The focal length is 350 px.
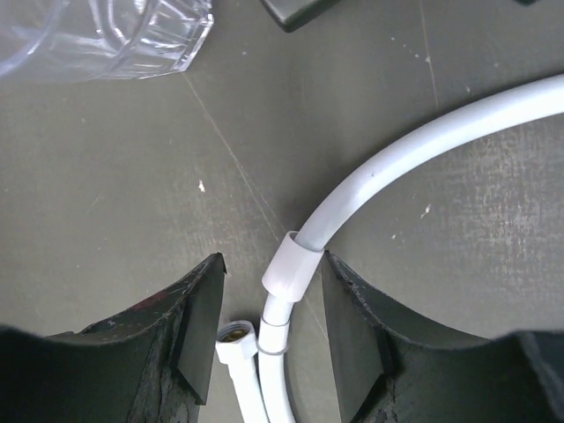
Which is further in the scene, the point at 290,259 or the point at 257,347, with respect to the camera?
the point at 257,347

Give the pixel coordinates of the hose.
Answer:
[441, 132]

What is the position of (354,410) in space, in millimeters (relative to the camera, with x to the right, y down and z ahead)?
(19, 51, 89)

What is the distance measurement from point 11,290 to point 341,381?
0.816 ft

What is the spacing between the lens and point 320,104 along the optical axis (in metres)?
0.159

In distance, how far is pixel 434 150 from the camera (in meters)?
0.143

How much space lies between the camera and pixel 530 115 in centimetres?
13.2

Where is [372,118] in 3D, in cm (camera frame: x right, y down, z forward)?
(4.1, -4.3, 15.6)

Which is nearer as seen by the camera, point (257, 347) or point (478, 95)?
point (478, 95)

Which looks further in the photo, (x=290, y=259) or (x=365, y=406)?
(x=290, y=259)

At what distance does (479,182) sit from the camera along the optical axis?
0.497 ft

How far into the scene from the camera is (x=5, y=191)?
0.718 feet

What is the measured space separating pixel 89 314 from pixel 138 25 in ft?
0.617

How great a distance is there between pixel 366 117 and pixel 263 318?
0.368 feet

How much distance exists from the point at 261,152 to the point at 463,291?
11.9 centimetres

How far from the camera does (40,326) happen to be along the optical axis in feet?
0.797

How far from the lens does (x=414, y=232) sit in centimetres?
16.4

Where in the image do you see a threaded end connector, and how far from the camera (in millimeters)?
(236,339), 185 millimeters

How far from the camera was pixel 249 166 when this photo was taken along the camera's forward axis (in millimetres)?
175
